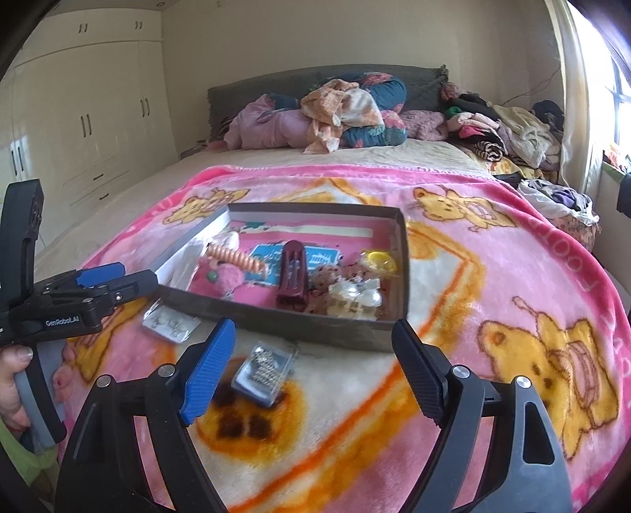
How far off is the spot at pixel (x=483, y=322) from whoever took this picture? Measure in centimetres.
19.1
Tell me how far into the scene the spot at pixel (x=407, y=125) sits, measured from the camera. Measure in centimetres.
130.9
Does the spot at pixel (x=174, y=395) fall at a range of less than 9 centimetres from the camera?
yep
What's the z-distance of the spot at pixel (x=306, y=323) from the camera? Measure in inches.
7.5
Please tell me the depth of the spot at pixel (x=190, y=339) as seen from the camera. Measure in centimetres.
21.4
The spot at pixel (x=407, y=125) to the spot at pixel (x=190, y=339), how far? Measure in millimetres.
1620
